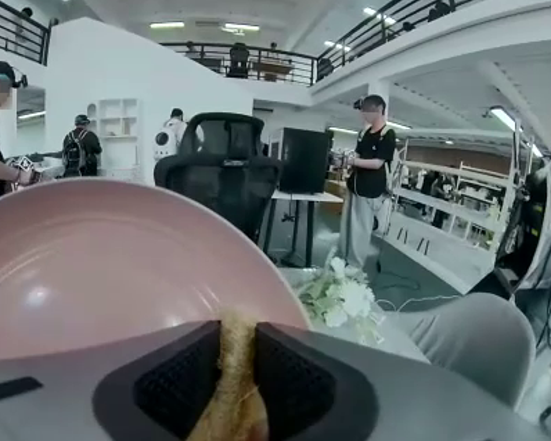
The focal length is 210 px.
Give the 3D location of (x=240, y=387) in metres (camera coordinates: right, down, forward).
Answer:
(-0.016, 0.092, 0.095)

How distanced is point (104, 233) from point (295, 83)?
5642mm

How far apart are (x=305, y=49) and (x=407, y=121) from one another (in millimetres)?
3077

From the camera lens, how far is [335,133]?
5670mm

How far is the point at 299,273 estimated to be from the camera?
57.0 cm

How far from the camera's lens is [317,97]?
14.720 feet

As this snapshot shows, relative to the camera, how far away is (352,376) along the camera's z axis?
5.8 centimetres

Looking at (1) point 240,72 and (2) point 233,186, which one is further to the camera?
(1) point 240,72

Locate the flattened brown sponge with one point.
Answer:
(226,427)

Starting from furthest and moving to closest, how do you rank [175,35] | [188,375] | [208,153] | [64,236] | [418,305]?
1. [175,35]
2. [418,305]
3. [208,153]
4. [64,236]
5. [188,375]

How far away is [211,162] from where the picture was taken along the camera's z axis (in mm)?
650

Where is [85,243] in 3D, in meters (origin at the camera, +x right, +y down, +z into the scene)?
(-0.134, 0.017, 0.111)

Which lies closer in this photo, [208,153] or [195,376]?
[195,376]

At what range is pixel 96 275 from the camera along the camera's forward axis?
114mm

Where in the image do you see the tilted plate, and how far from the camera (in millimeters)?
[74, 260], 108 millimeters

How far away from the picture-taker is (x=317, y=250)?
2573 mm

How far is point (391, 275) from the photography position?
2.268 metres

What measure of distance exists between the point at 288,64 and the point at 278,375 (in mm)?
5791

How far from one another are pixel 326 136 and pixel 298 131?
212 millimetres
